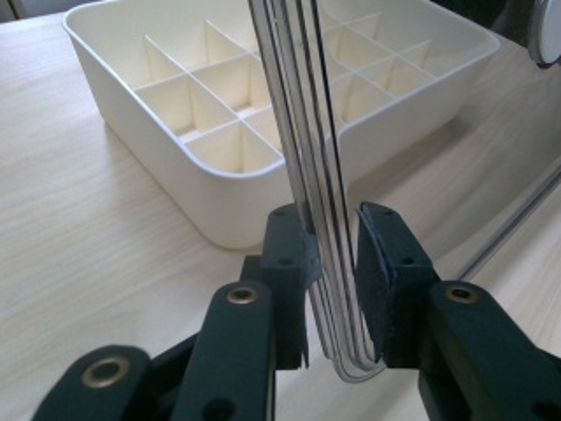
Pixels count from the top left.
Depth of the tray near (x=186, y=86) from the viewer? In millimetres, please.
282
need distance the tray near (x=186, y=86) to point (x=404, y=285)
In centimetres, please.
25.0
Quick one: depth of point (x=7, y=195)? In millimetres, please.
254
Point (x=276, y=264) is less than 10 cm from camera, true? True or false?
true
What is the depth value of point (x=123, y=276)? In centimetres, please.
22.8
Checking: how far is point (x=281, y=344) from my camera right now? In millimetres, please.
78
